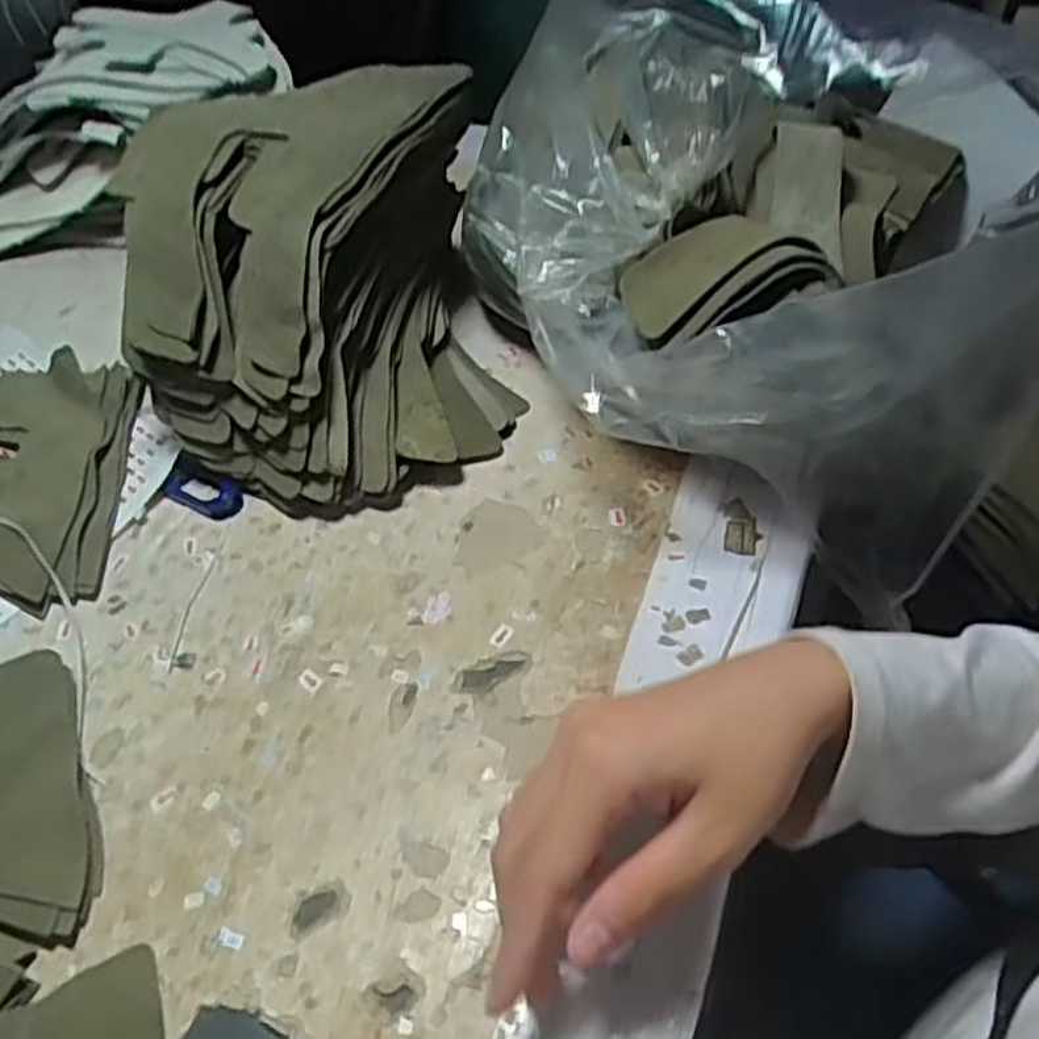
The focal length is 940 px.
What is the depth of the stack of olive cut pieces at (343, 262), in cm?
46.7
